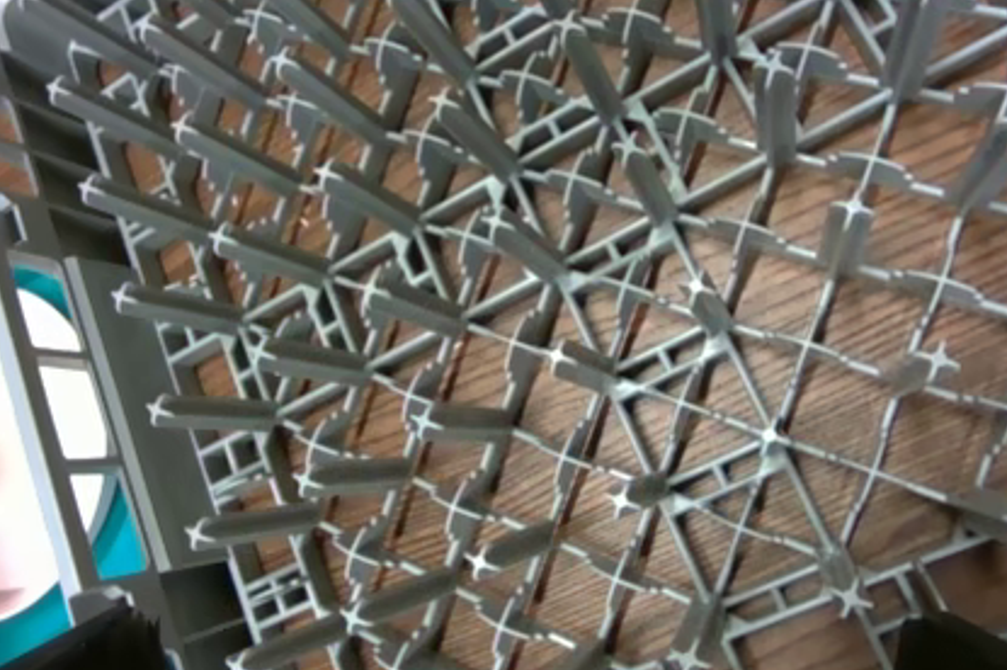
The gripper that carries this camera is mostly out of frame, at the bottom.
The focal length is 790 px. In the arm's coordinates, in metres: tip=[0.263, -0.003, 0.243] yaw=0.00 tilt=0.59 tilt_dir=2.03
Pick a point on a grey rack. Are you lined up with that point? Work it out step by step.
Grey rack: pixel (413, 241)
Where the gripper would land: (691, 501)
Offset right in the image ≈ -0.128 m
Offset up in the image ≈ 0.117 m
Image right, in the arm's axes = (cos(yaw), sin(yaw)) = (cos(0.00), sin(0.00)) = (1.000, 0.000)
Image up, in the arm's axes = (-sin(yaw), cos(yaw)) = (0.000, 1.000)
Move = offset right * image right + offset up * image up = -0.128 * (1.000, 0.000) + 0.117 * (0.000, 1.000) = (-0.128, 0.117) m
New position = tip + move = (0.263, -0.003) + (-0.128, 0.117) = (0.135, 0.114) m
Length of the move = sqrt((-0.128)^2 + 0.117^2) = 0.173 m
Lined up (within 0.02 m)? 0.173 >= 0.02, so no
